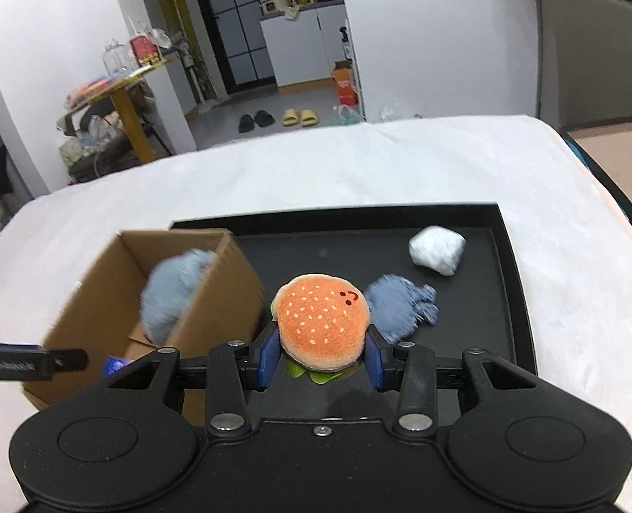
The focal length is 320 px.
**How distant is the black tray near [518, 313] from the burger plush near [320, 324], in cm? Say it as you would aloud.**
sixteen centimetres

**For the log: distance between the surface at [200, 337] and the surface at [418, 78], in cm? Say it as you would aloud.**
one hundred thirty-six centimetres

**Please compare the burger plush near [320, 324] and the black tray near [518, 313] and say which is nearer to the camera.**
the burger plush

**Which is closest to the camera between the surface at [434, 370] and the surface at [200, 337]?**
the surface at [434, 370]

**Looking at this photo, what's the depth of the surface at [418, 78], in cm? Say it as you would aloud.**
one hundred fifteen centimetres

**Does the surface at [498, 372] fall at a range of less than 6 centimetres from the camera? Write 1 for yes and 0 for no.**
0

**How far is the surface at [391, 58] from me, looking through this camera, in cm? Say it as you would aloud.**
one hundred eleven centimetres

